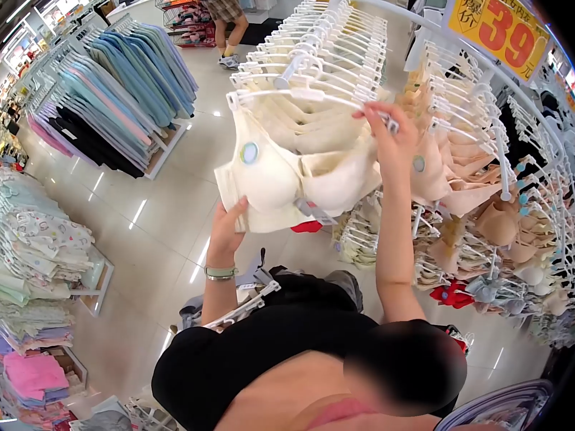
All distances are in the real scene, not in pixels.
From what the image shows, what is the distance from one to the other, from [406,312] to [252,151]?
1.211 ft

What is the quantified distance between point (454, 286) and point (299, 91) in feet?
4.235

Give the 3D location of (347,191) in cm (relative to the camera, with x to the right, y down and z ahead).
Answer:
(10.1, -4.0, 36.0)

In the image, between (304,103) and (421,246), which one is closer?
(304,103)

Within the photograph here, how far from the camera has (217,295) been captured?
16.06 inches

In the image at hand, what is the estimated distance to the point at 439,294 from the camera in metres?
0.981

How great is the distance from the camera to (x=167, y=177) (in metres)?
1.614

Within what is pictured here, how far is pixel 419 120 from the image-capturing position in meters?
0.367

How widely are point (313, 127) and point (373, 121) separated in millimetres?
198

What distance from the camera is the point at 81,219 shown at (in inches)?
58.58

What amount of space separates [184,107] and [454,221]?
1662 millimetres

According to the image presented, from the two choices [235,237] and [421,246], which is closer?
[235,237]

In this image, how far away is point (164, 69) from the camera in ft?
3.159

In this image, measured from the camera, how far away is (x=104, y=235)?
5.010ft

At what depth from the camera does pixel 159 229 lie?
5.103 feet

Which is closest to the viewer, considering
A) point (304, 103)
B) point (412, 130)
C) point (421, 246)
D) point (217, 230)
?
point (412, 130)

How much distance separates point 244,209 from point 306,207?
111mm

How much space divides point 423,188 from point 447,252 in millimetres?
434

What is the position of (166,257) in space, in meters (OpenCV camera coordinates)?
(-0.909, 0.326, 1.469)

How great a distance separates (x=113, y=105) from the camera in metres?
0.792

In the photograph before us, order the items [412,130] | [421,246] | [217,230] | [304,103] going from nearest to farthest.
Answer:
[412,130], [217,230], [304,103], [421,246]

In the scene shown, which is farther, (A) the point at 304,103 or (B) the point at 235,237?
(A) the point at 304,103

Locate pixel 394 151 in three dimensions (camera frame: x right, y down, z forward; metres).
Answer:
(0.141, -0.082, 0.256)
